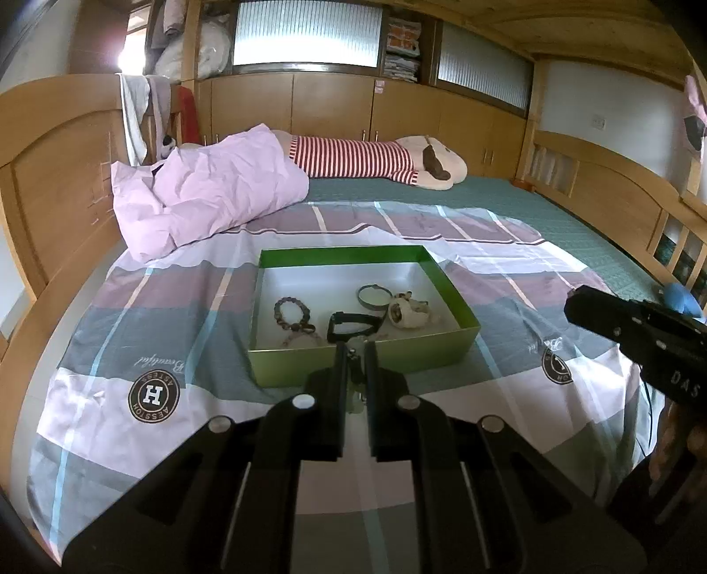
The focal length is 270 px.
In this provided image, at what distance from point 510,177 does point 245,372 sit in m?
1.85

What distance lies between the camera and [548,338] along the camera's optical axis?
37.5 cm

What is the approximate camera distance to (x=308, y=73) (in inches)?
37.36

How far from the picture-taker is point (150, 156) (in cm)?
60.6

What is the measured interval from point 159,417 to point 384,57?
1.55 metres

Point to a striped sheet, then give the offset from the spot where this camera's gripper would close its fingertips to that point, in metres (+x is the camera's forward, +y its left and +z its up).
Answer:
[154, 309], offset (0.234, 0.333, -0.014)

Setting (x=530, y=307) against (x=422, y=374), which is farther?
(x=530, y=307)

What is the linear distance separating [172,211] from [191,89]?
0.81 meters

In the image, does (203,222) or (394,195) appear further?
(394,195)

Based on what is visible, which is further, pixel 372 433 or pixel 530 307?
pixel 530 307

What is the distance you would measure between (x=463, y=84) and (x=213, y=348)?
164.0 centimetres

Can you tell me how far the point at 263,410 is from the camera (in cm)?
26.6

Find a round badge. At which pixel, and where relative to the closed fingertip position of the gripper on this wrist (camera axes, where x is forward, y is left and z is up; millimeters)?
(153, 394), offset (118, 249, -107)

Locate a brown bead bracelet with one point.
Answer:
[290,314]

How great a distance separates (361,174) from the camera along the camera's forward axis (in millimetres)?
1043

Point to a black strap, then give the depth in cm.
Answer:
[354,324], 38.6 cm

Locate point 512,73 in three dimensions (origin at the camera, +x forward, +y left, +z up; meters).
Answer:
(1.091, -0.986, 1.284)

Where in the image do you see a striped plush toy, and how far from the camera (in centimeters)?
[380, 161], 103.6 centimeters

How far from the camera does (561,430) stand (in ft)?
0.79

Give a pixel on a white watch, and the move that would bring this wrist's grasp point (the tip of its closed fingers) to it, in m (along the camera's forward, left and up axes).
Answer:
(408, 311), offset (0.239, -0.076, -0.009)

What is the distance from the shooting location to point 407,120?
117.8cm

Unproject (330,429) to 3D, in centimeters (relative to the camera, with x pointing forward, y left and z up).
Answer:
(7.1, 0.7, -4.4)

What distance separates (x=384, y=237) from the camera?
598mm
